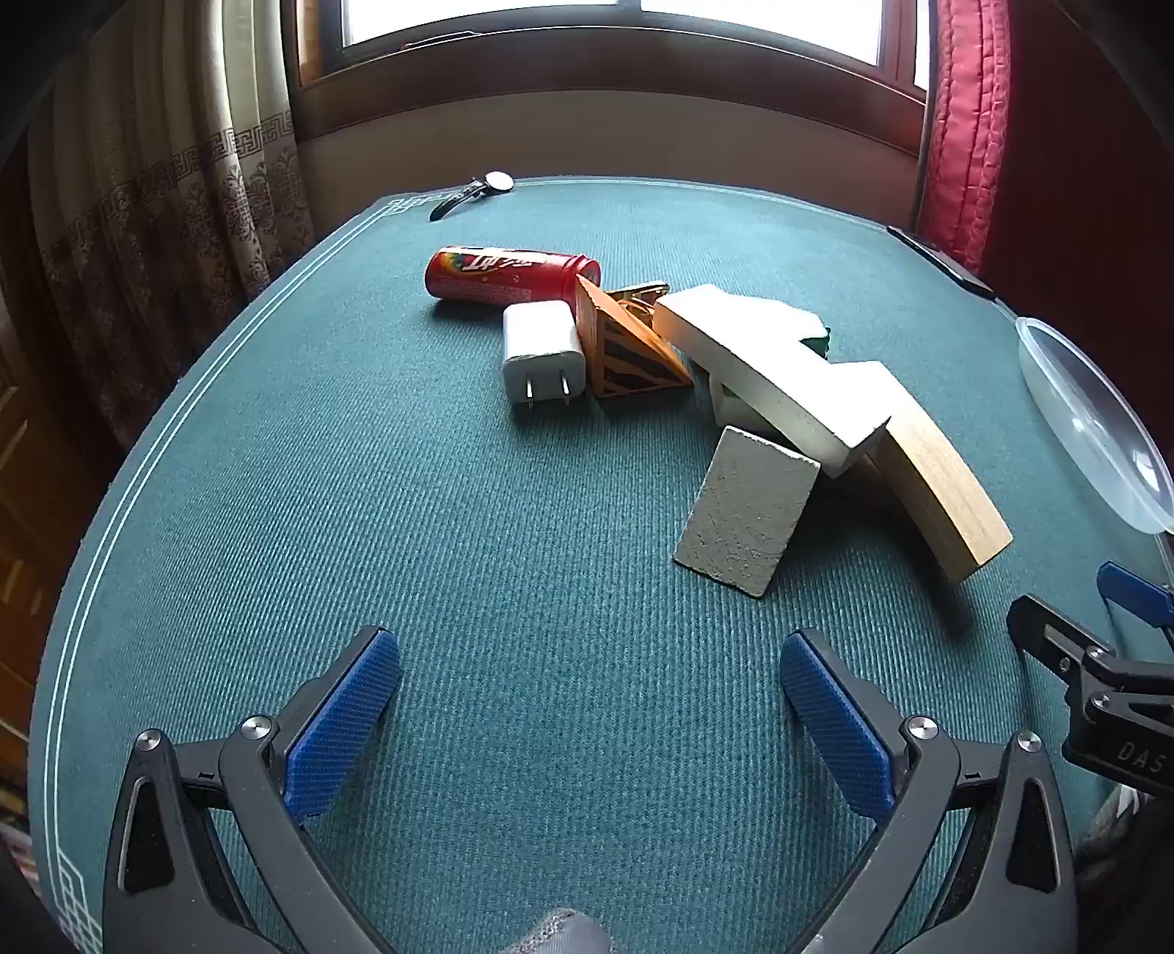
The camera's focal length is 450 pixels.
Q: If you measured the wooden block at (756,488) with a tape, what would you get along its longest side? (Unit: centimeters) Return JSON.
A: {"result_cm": 4.1}
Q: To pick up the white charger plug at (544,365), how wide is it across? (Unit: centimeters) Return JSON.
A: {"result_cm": 2.8}
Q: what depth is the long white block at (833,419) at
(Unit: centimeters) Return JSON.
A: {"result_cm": 11.7}
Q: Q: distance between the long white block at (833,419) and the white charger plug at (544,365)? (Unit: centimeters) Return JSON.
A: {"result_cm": 9.9}
